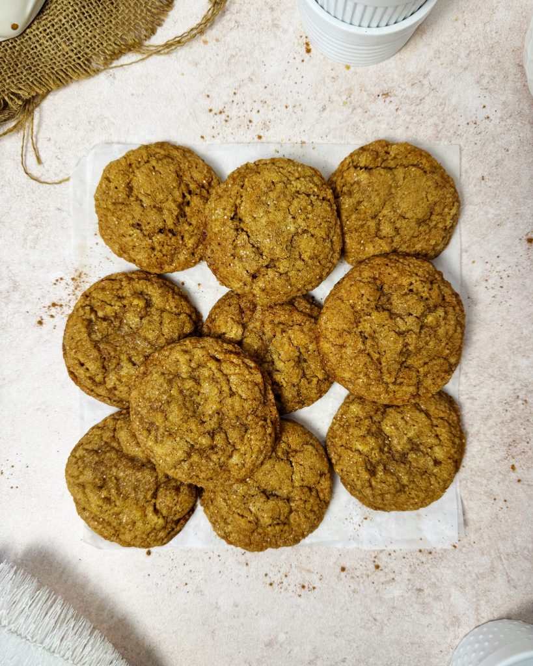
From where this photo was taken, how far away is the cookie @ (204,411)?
26.8 cm

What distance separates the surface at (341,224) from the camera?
28.5 cm

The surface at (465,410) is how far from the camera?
31.8 cm

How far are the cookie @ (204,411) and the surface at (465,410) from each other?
17.3 cm

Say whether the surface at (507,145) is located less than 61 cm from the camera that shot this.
yep

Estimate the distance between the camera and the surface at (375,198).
27.8 cm

